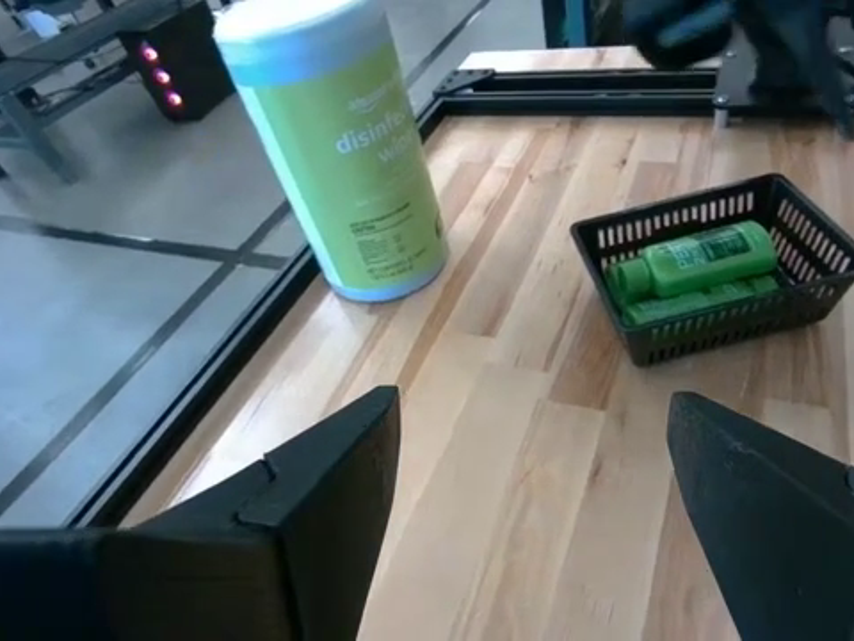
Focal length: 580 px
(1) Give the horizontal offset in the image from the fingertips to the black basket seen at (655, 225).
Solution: right 11.2 cm
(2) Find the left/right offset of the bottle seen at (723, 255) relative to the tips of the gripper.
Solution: right 14.2 cm
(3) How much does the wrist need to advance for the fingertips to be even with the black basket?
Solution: 31.8 cm
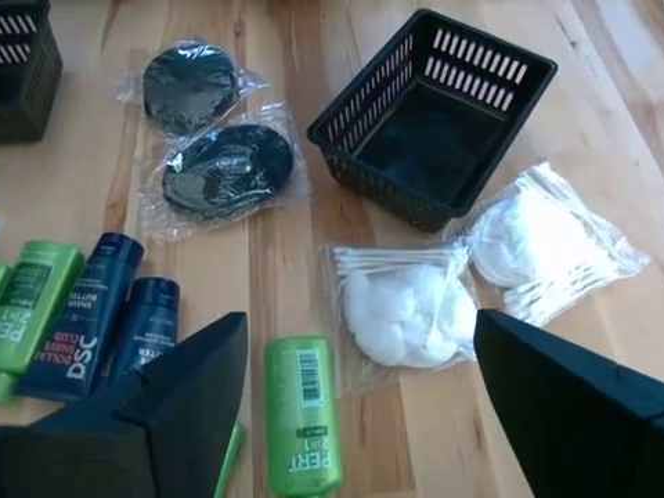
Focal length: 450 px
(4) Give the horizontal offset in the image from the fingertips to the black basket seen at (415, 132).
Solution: right 5.8 cm
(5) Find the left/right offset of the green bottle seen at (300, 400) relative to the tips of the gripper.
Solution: left 2.5 cm
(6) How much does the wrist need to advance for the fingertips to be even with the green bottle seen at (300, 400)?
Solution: 9.7 cm
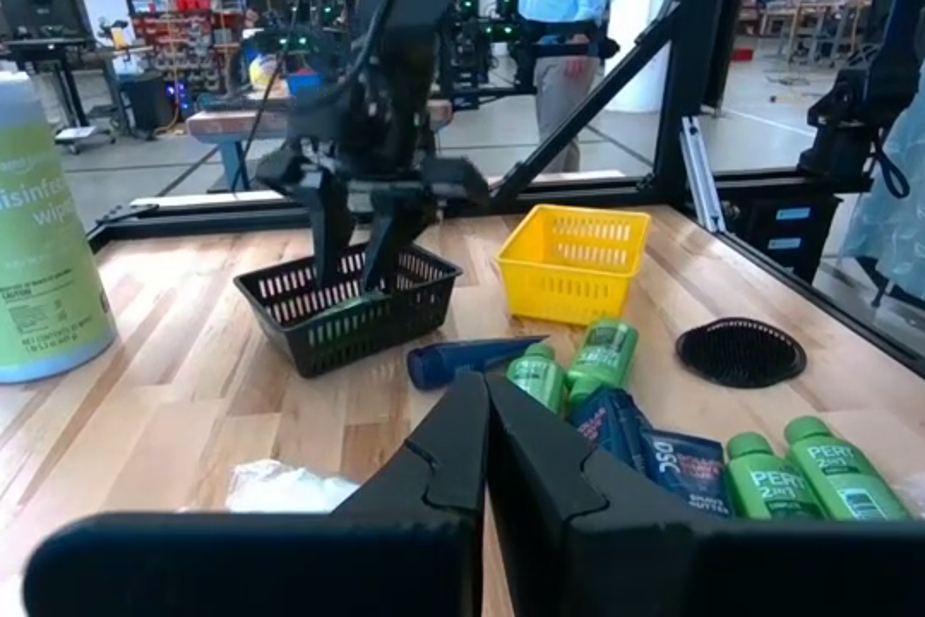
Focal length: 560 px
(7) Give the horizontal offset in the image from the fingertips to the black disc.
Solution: right 21.5 cm
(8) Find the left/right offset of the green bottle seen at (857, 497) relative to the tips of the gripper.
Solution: right 19.1 cm
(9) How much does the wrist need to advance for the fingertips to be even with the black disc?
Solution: 28.2 cm
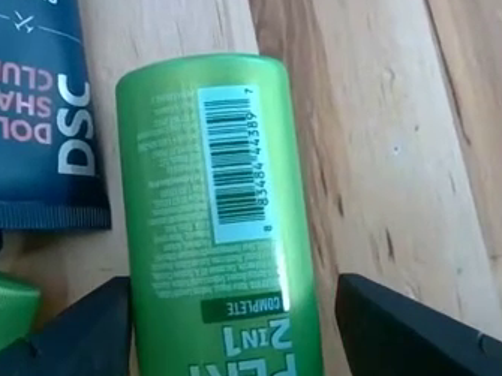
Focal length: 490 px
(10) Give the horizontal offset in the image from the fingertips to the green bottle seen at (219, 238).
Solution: left 0.6 cm
